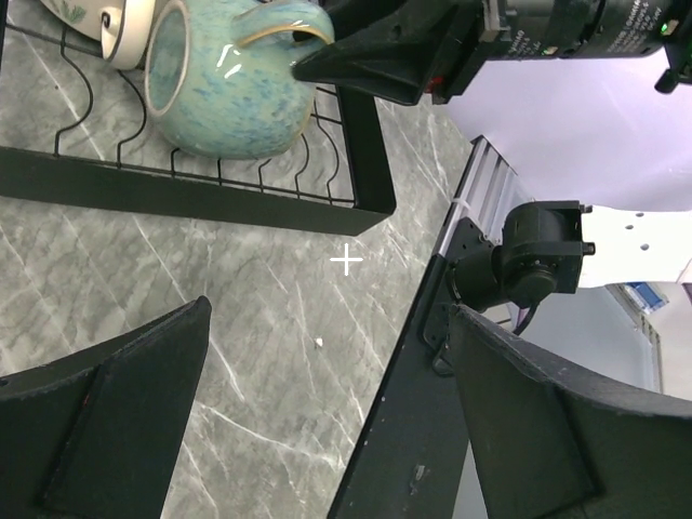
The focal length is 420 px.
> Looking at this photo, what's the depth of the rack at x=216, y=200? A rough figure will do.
28cm.
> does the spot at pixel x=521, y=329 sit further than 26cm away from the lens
Yes
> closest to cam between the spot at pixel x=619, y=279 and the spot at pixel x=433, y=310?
The spot at pixel x=619, y=279 is closest.
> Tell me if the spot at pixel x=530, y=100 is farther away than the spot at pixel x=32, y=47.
Yes
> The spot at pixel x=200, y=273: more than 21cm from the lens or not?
Yes
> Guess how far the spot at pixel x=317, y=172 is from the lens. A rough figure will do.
Roughly 41cm from the viewpoint.
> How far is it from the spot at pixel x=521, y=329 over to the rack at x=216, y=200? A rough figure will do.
The distance is about 34cm.
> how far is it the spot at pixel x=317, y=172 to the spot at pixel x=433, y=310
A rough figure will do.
I'd say 19cm.
